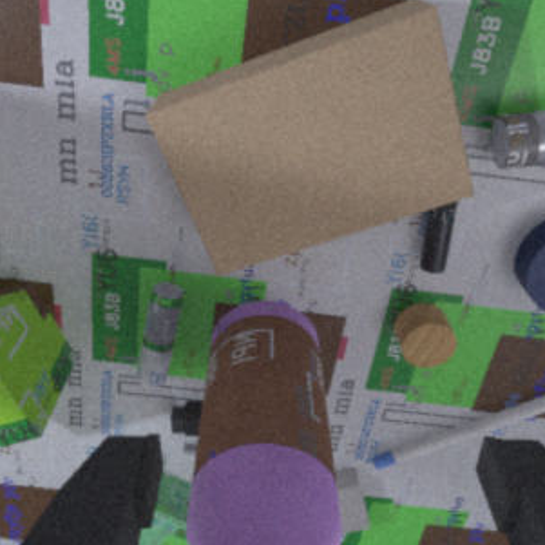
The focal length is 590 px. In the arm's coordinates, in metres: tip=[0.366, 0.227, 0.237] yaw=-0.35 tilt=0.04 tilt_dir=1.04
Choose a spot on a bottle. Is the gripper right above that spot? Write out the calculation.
Bottle: at (265, 466)
Where the gripper would land: (289, 165)
Gap right in the picture: about -0.011 m
Gap up in the picture: about -0.098 m
Picture right, in the arm's axes = (cos(yaw), sin(yaw)) = (cos(-0.35), sin(-0.35)) = (0.939, -0.343)
Picture up, in the arm's axes = (-sin(yaw), cos(yaw)) = (0.343, 0.939)
Move = gap right * picture right + gap up * picture up = -0.011 * (0.939, -0.343) + (-0.098) * (0.343, 0.939) = (-0.044, -0.088) m
Target = tip + move = (0.366, 0.227) + (-0.044, -0.088) = (0.322, 0.139) m
Length of the move = sqrt((-0.044)^2 + (-0.088)^2) = 0.098 m
Lined up (within 0.02 m)? 0.098 >= 0.02, so no
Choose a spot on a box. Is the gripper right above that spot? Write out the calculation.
Box: at (317, 138)
Where the gripper would land: (289, 165)
Gap right in the picture: about 0.011 m
Gap up in the picture: about 0.013 m
Picture right, in the arm's axes = (cos(yaw), sin(yaw)) = (cos(-0.35), sin(-0.35)) = (0.939, -0.343)
Picture up, in the arm's axes = (-sin(yaw), cos(yaw)) = (0.343, 0.939)
Move = gap right * picture right + gap up * picture up = 0.011 * (0.939, -0.343) + 0.013 * (0.343, 0.939) = (0.015, 0.008) m
Target = tip + move = (0.366, 0.227) + (0.015, 0.008) = (0.381, 0.235) m
Length of the move = sqrt(0.015^2 + 0.008^2) = 0.017 m
Lined up (within 0.02 m)? 0.017 < 0.02, so yes
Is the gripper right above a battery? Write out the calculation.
Battery: at (437, 238)
Where the gripper would land: (289, 165)
Gap right in the picture: about 0.080 m
Gap up in the picture: about -0.050 m
Picture right, in the arm's axes = (cos(yaw), sin(yaw)) = (cos(-0.35), sin(-0.35)) = (0.939, -0.343)
Picture up, in the arm's axes = (-sin(yaw), cos(yaw)) = (0.343, 0.939)
Move = gap right * picture right + gap up * picture up = 0.080 * (0.939, -0.343) + (-0.050) * (0.343, 0.939) = (0.058, -0.074) m
Target = tip + move = (0.366, 0.227) + (0.058, -0.074) = (0.424, 0.153) m
Length of the move = sqrt(0.058^2 + (-0.074)^2) = 0.094 m
Lined up (within 0.02 m)? 0.094 >= 0.02, so no
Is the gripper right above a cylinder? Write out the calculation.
Cylinder: at (424, 335)
Where the gripper would land: (289, 165)
Gap right in the picture: about 0.078 m
Gap up in the picture: about -0.107 m
Picture right, in the arm's axes = (cos(yaw), sin(yaw)) = (cos(-0.35), sin(-0.35)) = (0.939, -0.343)
Picture up, in the arm's axes = (-sin(yaw), cos(yaw)) = (0.343, 0.939)
Move = gap right * picture right + gap up * picture up = 0.078 * (0.939, -0.343) + (-0.107) * (0.343, 0.939) = (0.037, -0.127) m
Target = tip + move = (0.366, 0.227) + (0.037, -0.127) = (0.403, 0.100) m
Length of the move = sqrt(0.037^2 + (-0.127)^2) = 0.132 m
Lined up (within 0.02 m)? 0.132 >= 0.02, so no
